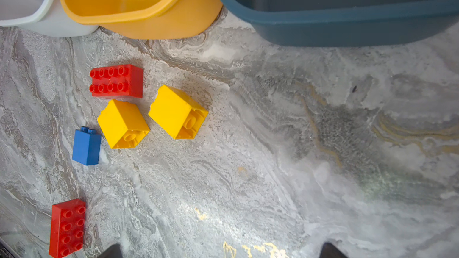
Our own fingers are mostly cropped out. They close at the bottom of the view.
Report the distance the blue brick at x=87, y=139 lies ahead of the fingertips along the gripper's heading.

About 6.6 in

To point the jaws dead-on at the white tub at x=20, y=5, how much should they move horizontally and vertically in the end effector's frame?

Left by 10.8 in, then up by 4.7 in

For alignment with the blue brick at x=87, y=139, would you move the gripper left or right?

Left

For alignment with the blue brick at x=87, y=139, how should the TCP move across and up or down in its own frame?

Left by 6.4 in, then down by 1.0 in

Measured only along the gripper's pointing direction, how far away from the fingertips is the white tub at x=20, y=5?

About 10.7 in

